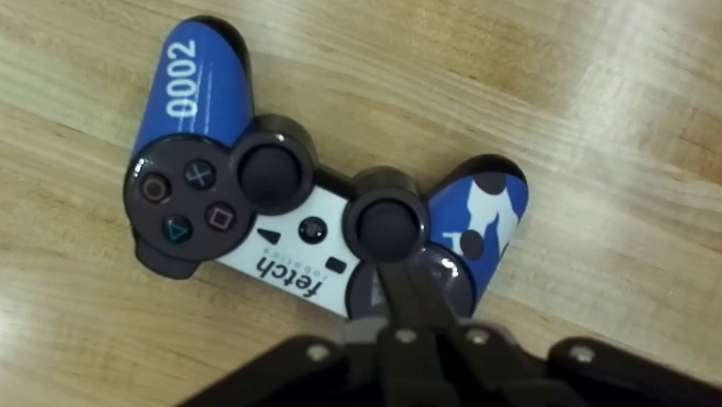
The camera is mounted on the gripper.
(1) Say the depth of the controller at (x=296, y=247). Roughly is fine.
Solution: Roughly 23 cm.
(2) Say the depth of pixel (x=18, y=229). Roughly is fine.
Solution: Roughly 25 cm.
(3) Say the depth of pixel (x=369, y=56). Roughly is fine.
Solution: Roughly 26 cm.
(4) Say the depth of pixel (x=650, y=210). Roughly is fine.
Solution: Roughly 28 cm.
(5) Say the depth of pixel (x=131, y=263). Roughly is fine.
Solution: Roughly 26 cm.
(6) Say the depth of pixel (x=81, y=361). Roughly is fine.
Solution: Roughly 27 cm.
